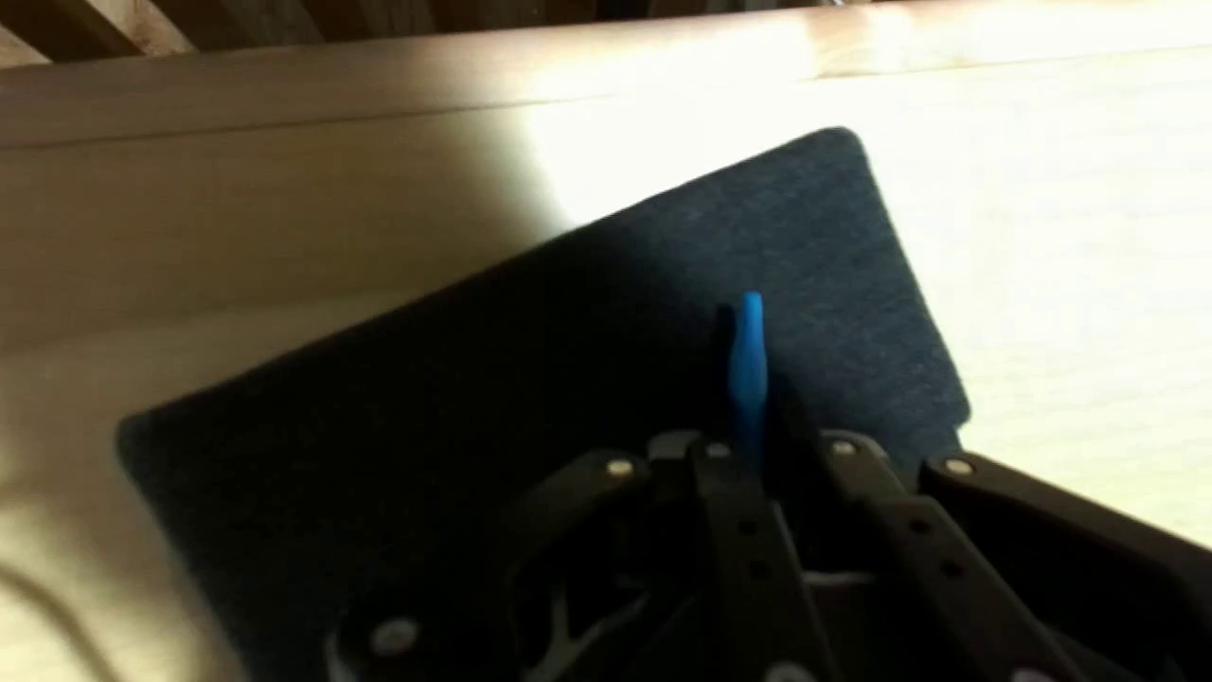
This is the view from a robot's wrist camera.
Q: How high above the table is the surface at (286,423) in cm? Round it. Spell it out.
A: Two centimetres
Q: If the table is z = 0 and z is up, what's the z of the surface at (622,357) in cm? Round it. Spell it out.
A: Two centimetres
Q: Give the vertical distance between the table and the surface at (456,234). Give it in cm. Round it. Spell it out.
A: Zero centimetres
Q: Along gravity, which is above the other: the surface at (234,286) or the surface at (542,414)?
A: The surface at (542,414)
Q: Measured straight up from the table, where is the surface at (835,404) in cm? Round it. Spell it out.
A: Two centimetres
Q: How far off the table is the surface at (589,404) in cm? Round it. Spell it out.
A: Two centimetres
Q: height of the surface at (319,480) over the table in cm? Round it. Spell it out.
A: Two centimetres
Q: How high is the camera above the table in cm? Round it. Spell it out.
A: Nineteen centimetres
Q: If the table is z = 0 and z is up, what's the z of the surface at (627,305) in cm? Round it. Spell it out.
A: Two centimetres
